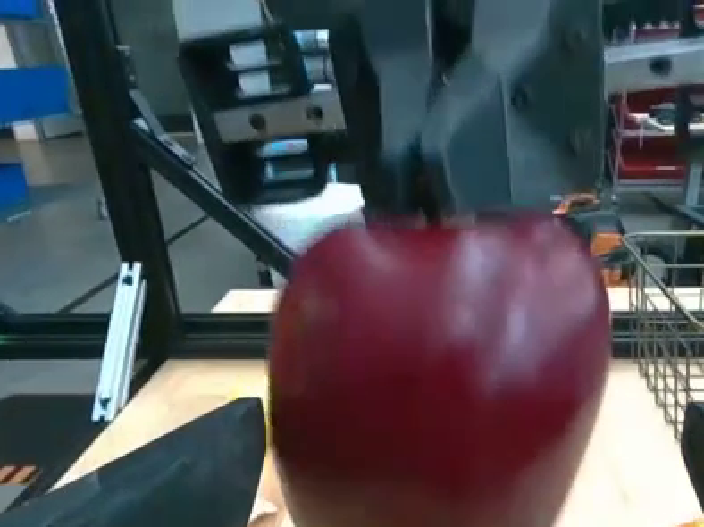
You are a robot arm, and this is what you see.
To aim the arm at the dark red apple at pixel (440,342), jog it 1 cm left and 2 cm up.
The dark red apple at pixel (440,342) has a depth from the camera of 9 cm.
